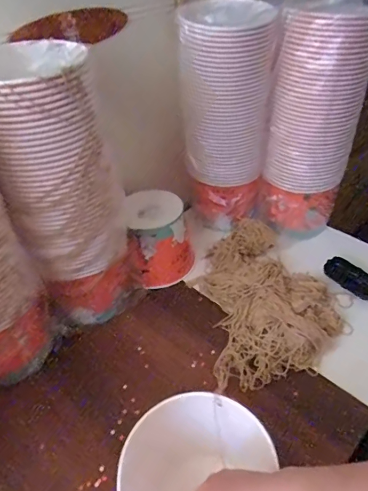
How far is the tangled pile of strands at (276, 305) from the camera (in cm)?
72.5
